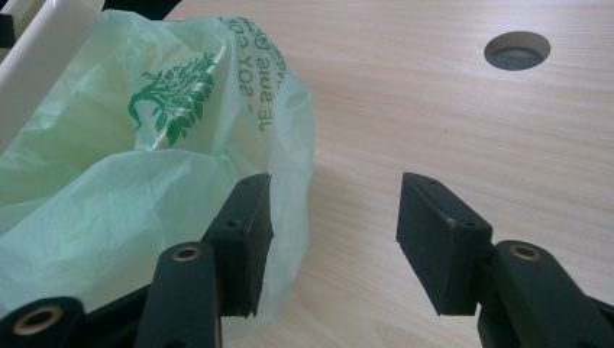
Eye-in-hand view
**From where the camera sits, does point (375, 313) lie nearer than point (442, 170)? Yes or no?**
Yes

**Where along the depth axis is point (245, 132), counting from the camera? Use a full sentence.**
In this image, the depth of point (245, 132) is roughly 0.167 m.

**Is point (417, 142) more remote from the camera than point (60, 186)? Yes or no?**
Yes

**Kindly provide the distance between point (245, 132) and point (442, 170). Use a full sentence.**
The estimated distance from point (442, 170) to point (245, 132) is 0.160 m.

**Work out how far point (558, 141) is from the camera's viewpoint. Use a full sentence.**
From where the picture was taken, point (558, 141) is about 0.227 m away.

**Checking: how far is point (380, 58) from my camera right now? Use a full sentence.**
Point (380, 58) lies at roughly 0.330 m from the camera.

